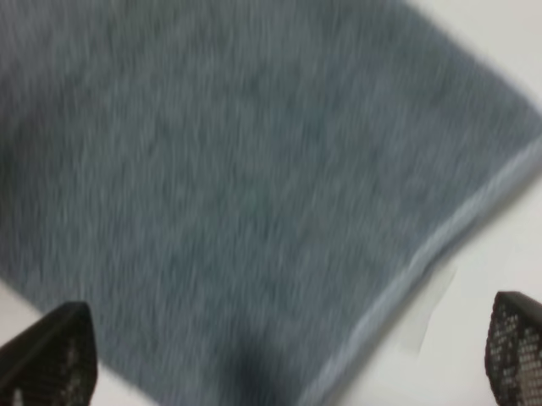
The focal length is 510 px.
So is the towel at [236, 187] further from the camera than 10 cm, would you say? Yes or no?
yes
how far is it the towel at [236, 187] to the spot at [101, 18]
Roughly is fine.
~8 cm
please estimate depth for the spot at [34, 101]
Roughly is fine.
It's about 19 cm away.
Tell me the distance from the viewpoint to the spot at [144, 132]. Roughly is fine.
It's about 19 cm away.
How far into the scene is the spot at [101, 18], counting from the camera? Roughly is fine.
It's 19 cm away.
